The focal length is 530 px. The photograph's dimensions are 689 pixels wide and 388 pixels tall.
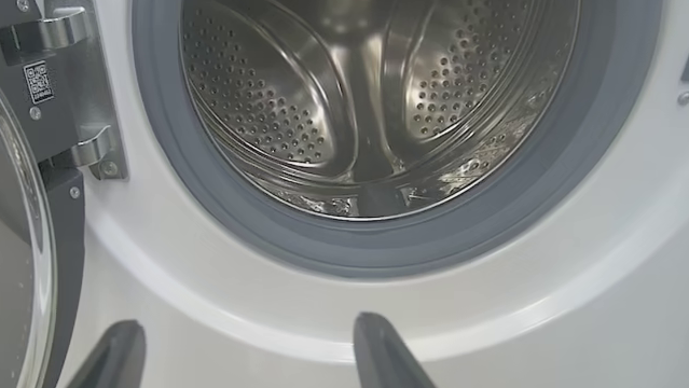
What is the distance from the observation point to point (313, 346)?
17.40 inches

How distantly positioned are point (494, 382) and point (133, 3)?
15.75 inches

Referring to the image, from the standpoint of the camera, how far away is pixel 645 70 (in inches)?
14.17

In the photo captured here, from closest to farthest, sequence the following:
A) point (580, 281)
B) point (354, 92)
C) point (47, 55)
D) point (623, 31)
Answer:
point (47, 55) → point (623, 31) → point (580, 281) → point (354, 92)

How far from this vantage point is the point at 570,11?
385mm

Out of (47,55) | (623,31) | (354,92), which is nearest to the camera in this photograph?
(47,55)

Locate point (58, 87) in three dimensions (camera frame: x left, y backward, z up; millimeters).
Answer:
(163, -290, 61)

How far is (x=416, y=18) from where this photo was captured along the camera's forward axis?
0.616 meters

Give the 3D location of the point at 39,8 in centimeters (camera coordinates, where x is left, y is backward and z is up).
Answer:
(16.6, -27.6, 10.2)

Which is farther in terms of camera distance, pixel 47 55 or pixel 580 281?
pixel 580 281

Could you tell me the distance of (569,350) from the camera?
1.480 ft

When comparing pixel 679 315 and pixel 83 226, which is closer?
pixel 83 226

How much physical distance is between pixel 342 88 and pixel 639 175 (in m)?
0.346

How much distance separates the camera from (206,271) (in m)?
0.405

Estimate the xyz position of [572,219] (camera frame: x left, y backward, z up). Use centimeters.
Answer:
(-16.0, -41.0, -1.9)

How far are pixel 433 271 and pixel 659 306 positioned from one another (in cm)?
16.9

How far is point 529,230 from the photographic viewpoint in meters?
0.414

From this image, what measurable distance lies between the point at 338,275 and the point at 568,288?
17.5 cm

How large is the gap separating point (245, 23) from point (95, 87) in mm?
308

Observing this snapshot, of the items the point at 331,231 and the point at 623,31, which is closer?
the point at 623,31

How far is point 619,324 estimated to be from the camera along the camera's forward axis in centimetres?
44.1

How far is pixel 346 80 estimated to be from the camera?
0.650 m

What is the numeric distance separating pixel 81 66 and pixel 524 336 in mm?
378
